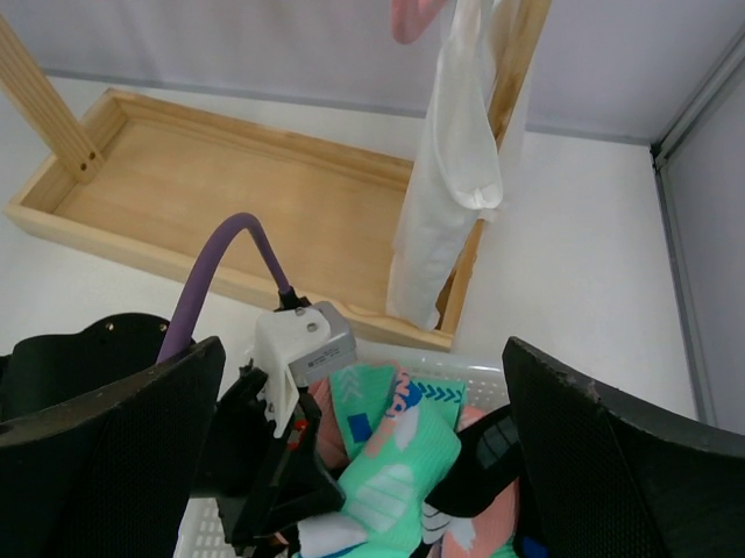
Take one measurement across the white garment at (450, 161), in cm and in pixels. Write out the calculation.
True size ~ 4.9 cm
Edges: (418, 154), (500, 173)
Size in the image = sqrt((500 - 418)**2 + (173 - 154)**2) = 84 px
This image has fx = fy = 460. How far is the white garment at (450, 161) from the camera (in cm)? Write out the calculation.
Distance from the camera = focal length * true size / size in the image = 460 * 4.9 / 84 = 26.8 cm
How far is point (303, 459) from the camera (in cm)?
28.5
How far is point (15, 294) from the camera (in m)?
0.553
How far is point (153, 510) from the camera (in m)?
0.103
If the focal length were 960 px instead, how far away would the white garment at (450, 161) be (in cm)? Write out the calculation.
Distance from the camera = focal length * true size / size in the image = 960 * 4.9 / 84 = 56.0 cm
